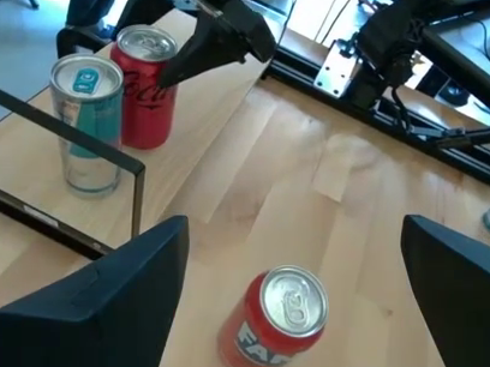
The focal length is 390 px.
[request] As the gripper's camera sees it, which way, up or down, to aim at the red can seen at (272, 329)?
[reply] down
[request] What's the approach distance from the fingertips to the red can seen at (272, 329)? Use centimeters.
[reply] 12.0
